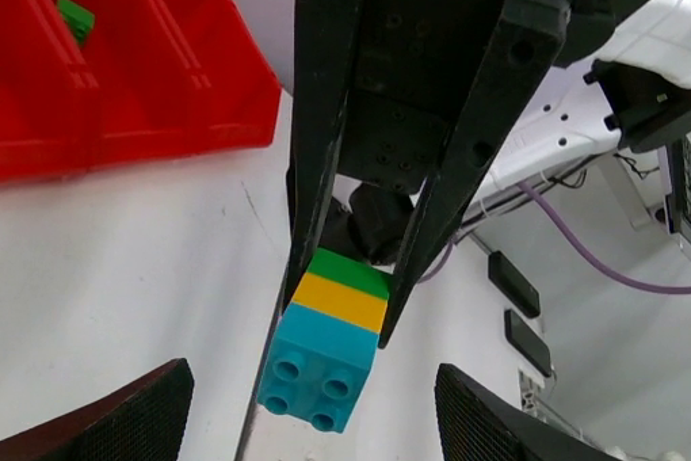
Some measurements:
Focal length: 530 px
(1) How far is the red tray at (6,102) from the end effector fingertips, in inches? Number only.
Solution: 16.7
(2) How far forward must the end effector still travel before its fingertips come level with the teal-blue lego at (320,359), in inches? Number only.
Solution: 0.3
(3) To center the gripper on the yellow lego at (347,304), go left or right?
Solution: right
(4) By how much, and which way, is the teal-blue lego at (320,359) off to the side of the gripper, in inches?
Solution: right: 0.1
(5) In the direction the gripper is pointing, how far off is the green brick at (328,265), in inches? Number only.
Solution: 2.2
